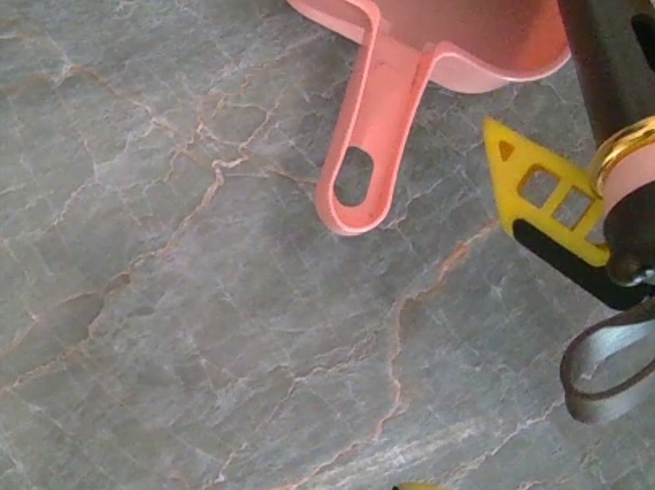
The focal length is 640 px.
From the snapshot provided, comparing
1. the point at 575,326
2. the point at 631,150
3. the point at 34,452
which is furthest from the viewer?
the point at 575,326

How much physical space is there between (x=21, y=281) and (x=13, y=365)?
3.1 centimetres

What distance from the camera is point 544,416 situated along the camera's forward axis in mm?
292

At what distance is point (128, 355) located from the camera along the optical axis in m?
0.23

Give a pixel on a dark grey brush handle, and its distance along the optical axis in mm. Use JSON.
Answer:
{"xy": [638, 74], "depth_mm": 159}

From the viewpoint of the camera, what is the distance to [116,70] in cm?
23.5

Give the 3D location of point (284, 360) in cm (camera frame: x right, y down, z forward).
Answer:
(-1.8, 4.7, 25.4)

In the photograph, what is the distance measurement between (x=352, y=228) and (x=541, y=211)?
6.5cm

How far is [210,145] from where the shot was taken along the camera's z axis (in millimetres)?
246

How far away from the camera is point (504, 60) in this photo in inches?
10.54

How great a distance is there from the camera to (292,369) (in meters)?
0.26

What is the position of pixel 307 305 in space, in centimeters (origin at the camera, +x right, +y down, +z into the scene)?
(-0.9, 2.5, 25.7)

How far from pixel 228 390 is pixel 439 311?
0.10 metres

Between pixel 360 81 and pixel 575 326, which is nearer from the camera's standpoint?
pixel 360 81

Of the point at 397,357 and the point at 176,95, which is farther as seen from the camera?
the point at 397,357

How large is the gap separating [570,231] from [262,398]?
133 mm

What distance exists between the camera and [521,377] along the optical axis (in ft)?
0.95

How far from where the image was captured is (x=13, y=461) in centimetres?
22.0
